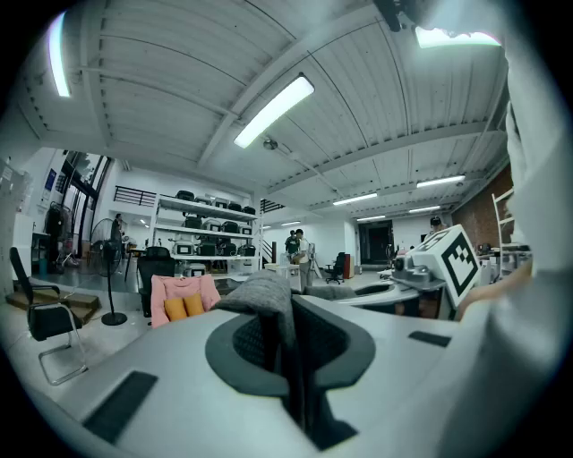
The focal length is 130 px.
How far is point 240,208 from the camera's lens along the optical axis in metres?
2.825

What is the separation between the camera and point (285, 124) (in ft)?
5.564

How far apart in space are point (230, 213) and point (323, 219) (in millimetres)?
4151

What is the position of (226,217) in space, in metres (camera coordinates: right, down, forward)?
(-1.310, -0.251, 2.834)

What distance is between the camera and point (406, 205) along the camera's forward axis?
169.87 inches

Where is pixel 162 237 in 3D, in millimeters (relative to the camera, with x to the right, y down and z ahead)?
(-6348, 425, 5515)

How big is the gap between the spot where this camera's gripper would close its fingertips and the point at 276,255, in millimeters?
6263

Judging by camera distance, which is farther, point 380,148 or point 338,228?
point 338,228

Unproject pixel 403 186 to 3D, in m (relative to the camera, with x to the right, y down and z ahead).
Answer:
(3.379, -1.241, 3.121)

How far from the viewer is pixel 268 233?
6.813 metres

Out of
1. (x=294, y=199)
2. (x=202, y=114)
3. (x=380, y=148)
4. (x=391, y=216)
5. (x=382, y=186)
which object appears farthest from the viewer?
(x=391, y=216)

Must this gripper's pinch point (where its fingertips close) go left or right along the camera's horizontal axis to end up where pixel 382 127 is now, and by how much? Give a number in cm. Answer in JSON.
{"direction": "right", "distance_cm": 145.9}

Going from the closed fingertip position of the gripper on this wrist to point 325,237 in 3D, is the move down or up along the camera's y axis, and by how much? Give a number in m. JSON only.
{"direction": "down", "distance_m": 0.296}

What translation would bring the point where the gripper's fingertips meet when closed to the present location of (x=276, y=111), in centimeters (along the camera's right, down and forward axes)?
(-11.8, -130.9, 106.1)

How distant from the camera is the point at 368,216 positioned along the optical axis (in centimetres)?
528.1

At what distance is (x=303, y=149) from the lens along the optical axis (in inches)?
88.13

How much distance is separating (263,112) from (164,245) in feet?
25.234

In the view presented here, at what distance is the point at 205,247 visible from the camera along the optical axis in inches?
84.16

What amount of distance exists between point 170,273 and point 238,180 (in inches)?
97.18

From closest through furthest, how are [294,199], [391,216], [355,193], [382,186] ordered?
[382,186] → [355,193] → [294,199] → [391,216]

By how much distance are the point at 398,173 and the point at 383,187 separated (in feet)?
2.495

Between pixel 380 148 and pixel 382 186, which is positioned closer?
pixel 380 148

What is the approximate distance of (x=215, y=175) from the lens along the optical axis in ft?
8.821

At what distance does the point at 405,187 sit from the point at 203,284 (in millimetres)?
5033

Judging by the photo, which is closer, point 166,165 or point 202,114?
point 202,114

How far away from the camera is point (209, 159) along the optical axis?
2393 millimetres

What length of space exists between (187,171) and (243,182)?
1.331 metres
